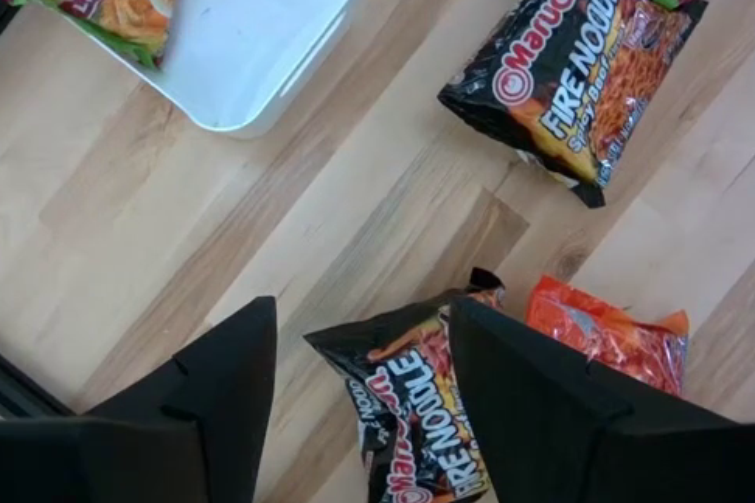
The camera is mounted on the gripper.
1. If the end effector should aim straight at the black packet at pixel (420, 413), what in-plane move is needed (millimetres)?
Shift it 47mm to the right and 134mm down.
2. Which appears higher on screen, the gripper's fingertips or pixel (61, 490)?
In the 2D image, the gripper's fingertips appear higher than pixel (61, 490).
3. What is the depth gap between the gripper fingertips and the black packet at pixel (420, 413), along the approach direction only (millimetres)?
Around 132mm to go.
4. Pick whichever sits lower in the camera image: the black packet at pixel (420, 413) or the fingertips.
The black packet at pixel (420, 413) is lower in the camera image.
